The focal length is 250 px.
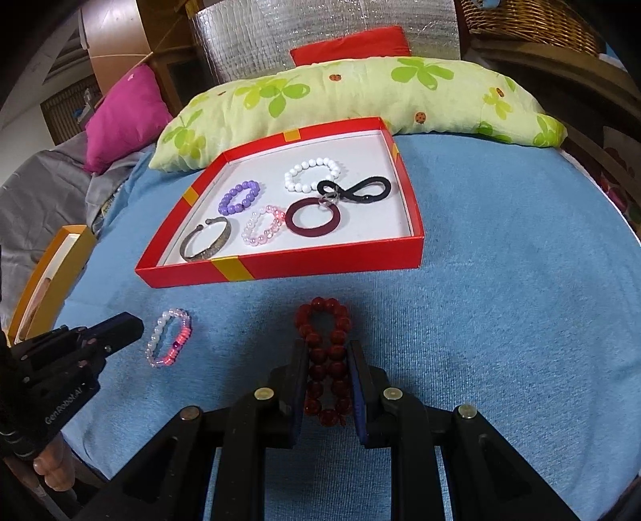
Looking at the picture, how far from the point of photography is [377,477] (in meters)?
0.093

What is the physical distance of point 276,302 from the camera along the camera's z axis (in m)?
0.171

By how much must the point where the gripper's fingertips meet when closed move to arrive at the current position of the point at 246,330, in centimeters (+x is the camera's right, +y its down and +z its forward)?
(-5.5, -0.3, 3.3)

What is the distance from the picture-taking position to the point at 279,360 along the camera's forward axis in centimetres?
14.4

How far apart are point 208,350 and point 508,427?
199 mm

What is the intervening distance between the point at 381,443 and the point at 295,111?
40.9 cm

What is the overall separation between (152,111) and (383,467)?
96.3cm

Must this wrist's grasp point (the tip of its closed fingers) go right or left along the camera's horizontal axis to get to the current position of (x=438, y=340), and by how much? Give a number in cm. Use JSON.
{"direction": "right", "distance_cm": 6.5}

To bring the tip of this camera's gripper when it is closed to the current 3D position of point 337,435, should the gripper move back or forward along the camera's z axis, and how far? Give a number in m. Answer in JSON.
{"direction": "back", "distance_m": 0.018}

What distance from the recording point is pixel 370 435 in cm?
6.5

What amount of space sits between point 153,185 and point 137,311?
435 mm

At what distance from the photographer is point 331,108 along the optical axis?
0.304 meters

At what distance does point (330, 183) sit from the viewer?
206mm

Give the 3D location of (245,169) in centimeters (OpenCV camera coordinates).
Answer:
(-11.9, -17.0, 32.9)

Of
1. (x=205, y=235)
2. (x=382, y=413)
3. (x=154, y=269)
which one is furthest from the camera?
(x=205, y=235)

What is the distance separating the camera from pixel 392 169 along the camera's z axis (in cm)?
24.3

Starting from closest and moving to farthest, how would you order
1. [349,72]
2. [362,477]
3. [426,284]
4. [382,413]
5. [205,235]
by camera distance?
[382,413]
[362,477]
[426,284]
[205,235]
[349,72]

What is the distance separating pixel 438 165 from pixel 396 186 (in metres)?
0.083

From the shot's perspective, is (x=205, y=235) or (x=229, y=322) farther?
(x=205, y=235)

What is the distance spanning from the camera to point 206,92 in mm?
403

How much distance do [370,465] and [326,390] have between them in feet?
0.158

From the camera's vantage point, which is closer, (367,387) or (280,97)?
(367,387)

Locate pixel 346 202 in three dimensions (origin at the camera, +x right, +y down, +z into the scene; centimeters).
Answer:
(2.0, -7.3, 21.9)

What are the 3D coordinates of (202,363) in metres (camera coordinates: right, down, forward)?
(-0.087, 0.058, 0.153)

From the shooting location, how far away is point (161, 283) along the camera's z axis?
0.207 m

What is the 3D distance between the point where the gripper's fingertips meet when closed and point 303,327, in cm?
1.9

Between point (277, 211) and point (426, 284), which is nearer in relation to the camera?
point (426, 284)
